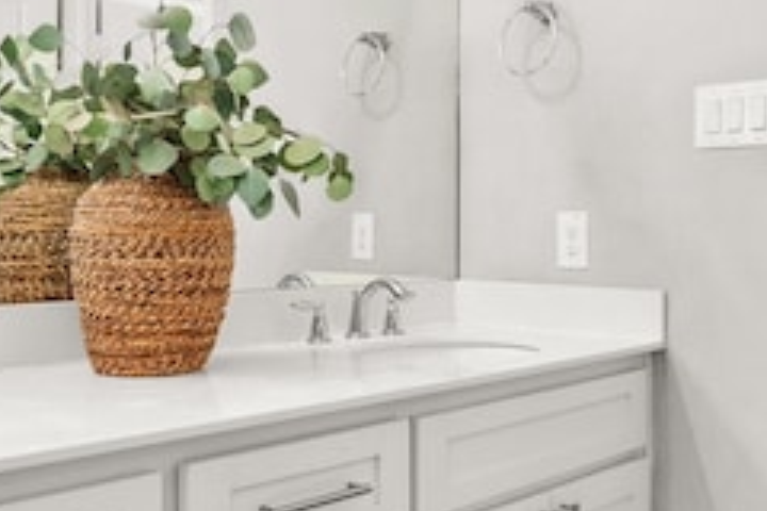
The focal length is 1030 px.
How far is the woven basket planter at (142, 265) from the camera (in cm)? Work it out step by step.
Edge pixels: (152, 177), (152, 377)
Real size ≈ 27.6 cm
Size in pixels = 377 - 177 = 200 px
Depth = focal length * real size / size in pixels = 1030 * 27.6 / 200 = 142.1 cm
